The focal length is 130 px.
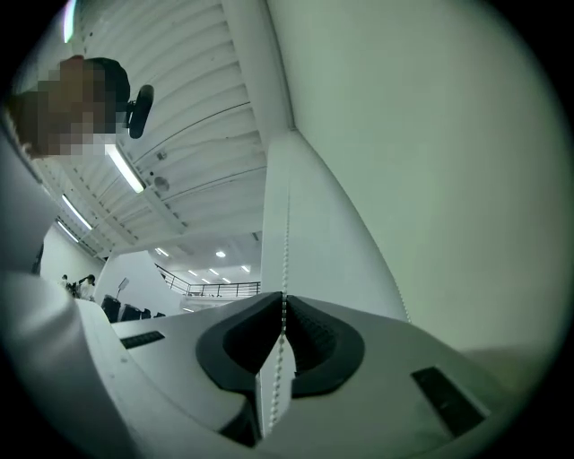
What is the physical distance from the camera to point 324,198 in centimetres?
33.0

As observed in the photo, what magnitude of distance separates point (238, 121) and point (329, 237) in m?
1.340

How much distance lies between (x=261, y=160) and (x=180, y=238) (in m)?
1.816

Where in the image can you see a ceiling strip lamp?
[123, 168]

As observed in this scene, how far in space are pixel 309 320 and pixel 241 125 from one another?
145.1 cm

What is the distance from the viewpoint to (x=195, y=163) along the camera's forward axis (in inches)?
49.53

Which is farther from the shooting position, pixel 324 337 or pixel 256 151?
pixel 256 151

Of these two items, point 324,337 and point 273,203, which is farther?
point 273,203

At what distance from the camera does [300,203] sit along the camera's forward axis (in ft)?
1.114

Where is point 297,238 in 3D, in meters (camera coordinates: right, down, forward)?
(0.027, 0.021, 0.271)

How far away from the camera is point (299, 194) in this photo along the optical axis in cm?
36.3

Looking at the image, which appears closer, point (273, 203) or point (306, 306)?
point (306, 306)

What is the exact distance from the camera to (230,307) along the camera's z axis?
7.2cm

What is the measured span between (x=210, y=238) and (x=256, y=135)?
1587mm

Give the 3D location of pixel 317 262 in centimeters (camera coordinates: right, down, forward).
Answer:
(6.0, 5.9, 23.0)

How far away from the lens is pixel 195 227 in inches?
76.51

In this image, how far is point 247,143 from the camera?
118.2 cm

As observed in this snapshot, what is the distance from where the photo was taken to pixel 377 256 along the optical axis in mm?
205
